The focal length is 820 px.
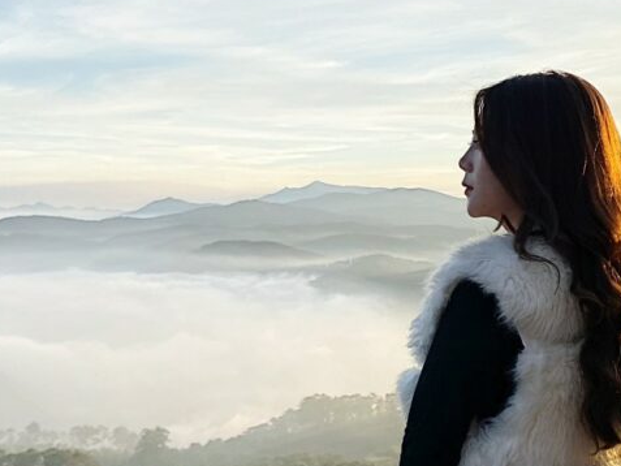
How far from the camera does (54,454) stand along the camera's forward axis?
70991 mm

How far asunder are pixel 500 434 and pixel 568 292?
17.4 inches

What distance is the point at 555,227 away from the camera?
2.17m

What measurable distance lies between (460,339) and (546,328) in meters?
0.23

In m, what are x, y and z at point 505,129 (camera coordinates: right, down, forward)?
(0.54, -0.28, 2.24)

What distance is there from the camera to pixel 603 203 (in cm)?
220

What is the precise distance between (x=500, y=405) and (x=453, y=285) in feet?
1.18

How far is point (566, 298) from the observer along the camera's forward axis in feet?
7.09

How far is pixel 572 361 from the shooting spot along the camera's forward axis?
2.22 metres

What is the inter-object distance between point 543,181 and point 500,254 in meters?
0.23

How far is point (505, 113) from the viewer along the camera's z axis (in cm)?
225

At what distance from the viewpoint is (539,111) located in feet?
7.26

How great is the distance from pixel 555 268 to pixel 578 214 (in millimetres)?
165

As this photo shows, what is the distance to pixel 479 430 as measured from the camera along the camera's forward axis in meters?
2.30

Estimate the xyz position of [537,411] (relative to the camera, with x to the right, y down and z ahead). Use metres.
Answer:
(0.62, 0.49, 2.22)

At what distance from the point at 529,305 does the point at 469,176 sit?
0.44 m

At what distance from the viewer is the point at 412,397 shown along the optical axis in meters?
2.39

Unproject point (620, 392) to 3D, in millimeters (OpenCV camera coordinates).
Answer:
(837, 431, 2173)
